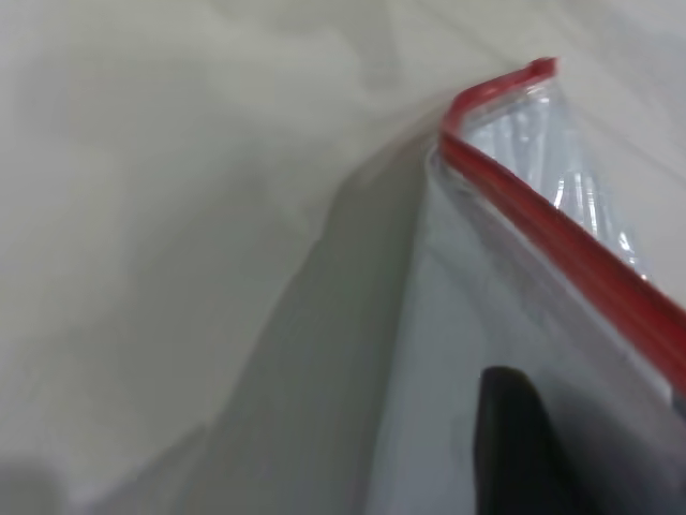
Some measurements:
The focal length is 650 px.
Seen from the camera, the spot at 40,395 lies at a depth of 175 mm.
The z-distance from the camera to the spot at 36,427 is 173 mm.
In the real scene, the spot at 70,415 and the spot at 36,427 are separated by 9 mm, point to point.
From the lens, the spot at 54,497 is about 174 mm away.
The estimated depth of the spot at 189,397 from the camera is 198 mm.
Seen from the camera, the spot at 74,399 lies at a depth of 181 mm.
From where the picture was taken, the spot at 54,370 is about 178 mm away.
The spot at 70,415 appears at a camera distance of 179 mm.
